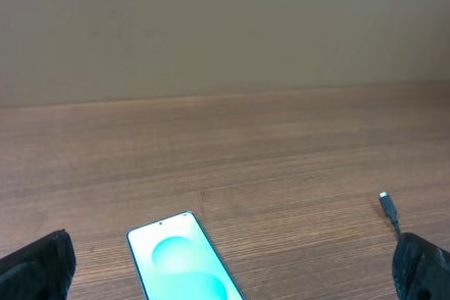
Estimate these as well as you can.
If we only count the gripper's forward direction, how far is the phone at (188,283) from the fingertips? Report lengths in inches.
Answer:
Around 4.7 in.
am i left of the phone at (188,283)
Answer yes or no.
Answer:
No.
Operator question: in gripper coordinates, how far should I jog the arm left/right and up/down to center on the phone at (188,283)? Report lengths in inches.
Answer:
Left: 1.6 in; down: 6.4 in.
